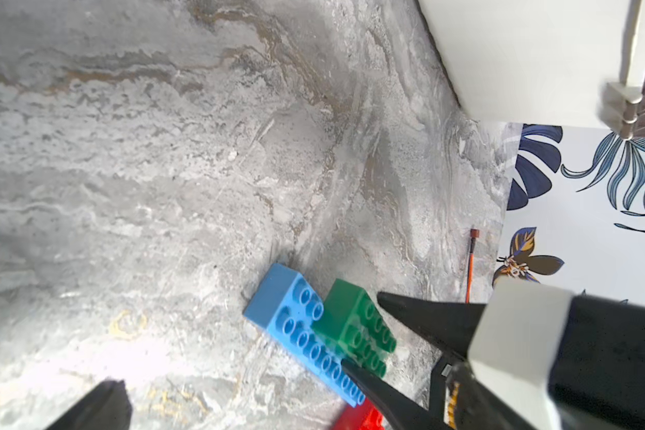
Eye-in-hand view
Input: Is the breadth of the green brick located at <352, 328> smaller than 20 mm? Return a boolean.
Output: false
